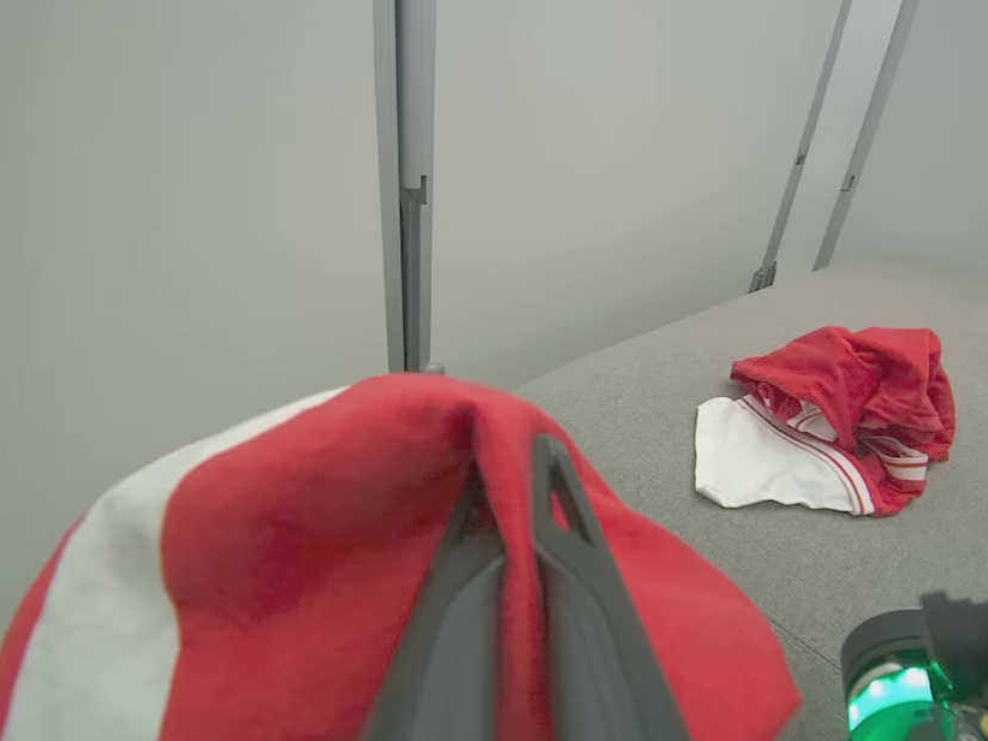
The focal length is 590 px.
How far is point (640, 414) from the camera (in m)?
0.56
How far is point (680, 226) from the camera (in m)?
1.14
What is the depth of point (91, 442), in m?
0.56
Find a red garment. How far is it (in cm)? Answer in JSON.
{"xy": [858, 380], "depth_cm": 47.1}
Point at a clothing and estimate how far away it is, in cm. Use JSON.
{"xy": [827, 440], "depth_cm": 49.6}
